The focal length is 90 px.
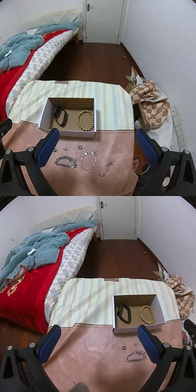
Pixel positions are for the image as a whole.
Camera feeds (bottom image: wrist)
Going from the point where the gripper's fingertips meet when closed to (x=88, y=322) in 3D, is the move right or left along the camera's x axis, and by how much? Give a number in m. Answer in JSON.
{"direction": "left", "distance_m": 0.038}

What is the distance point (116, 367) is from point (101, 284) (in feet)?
1.199

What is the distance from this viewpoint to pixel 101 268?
127.4 centimetres

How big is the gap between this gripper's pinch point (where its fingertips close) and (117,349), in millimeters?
212

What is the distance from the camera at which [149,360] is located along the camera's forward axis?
222 millimetres

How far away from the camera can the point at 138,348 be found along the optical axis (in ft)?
0.850

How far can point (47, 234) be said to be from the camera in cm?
77.2

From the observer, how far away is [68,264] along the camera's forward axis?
591 mm

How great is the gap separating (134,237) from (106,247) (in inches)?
36.00

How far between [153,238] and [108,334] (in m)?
1.735

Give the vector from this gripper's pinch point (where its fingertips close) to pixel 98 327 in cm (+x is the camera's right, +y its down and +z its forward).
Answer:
(-0.1, 8.3, 19.7)

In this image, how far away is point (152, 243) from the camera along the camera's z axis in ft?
4.256

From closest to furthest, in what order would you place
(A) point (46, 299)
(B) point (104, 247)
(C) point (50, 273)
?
(A) point (46, 299) < (C) point (50, 273) < (B) point (104, 247)

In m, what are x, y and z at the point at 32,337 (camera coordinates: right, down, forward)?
(-0.716, 0.459, 0.727)

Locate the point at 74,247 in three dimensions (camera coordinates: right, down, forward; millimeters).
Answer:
(-211, -427, 751)

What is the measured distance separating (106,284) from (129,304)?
15.0 cm

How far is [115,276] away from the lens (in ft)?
3.790

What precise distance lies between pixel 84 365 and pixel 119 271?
1156mm

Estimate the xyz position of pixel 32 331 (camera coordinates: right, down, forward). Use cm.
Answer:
(-73.9, 40.2, 77.5)

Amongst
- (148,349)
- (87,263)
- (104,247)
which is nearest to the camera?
(148,349)

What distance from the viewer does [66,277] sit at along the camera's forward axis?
0.526 m

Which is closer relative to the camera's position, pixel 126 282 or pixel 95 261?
pixel 126 282

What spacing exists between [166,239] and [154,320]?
49.28 inches

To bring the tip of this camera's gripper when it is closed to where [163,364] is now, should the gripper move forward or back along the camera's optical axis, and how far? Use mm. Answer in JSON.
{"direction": "back", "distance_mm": 91}

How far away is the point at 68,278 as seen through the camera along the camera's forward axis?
0.530m

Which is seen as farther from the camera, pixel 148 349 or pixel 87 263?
pixel 87 263

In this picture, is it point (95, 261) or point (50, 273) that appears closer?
point (50, 273)
